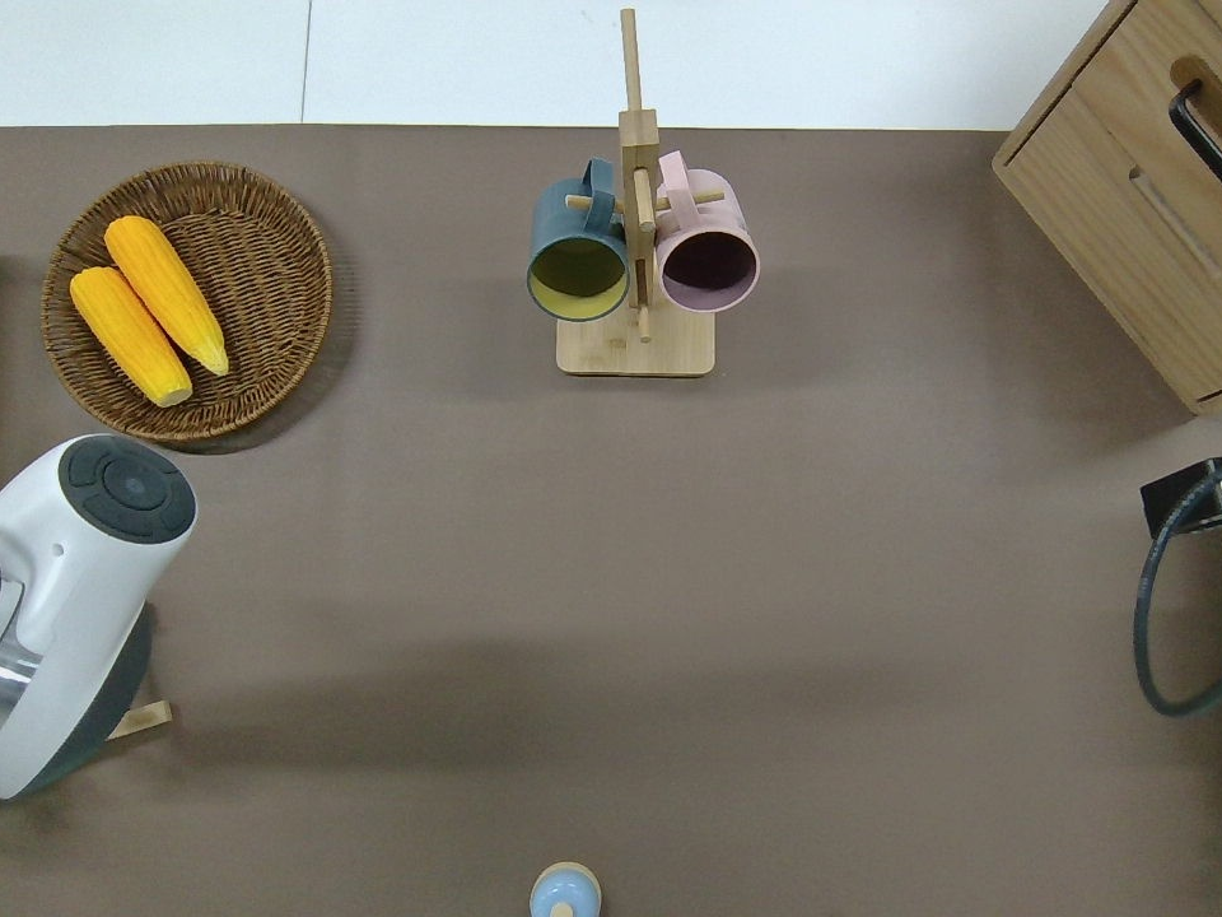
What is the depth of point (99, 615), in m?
0.437
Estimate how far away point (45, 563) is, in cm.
43.1
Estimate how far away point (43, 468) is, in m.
0.446
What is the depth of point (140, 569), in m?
0.452
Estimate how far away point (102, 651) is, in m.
0.438
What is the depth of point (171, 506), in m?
0.468
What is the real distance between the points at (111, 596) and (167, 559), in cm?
3.3
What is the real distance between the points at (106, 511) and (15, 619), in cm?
6.1
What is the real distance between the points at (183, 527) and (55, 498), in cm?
5.9
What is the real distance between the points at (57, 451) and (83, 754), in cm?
15.3
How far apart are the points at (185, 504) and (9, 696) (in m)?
0.118
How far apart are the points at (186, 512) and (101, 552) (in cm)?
4.8
